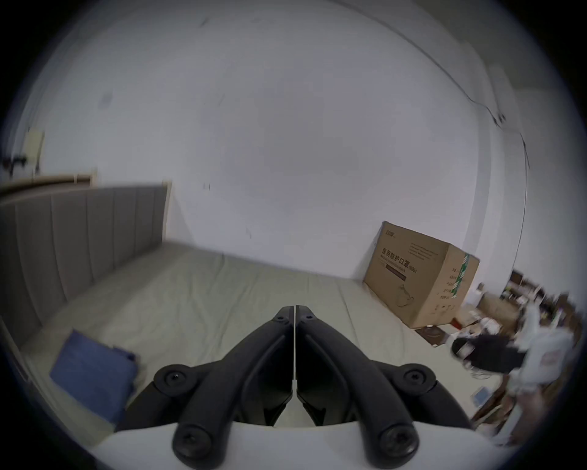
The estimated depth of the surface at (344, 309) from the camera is 806 millimeters.
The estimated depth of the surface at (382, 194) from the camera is 1157 millimeters.
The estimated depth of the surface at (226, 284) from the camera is 749 millimeters.
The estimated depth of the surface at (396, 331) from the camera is 674 millimeters.
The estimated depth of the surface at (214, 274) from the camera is 792 millimeters.
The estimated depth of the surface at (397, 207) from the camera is 1198 millimeters.
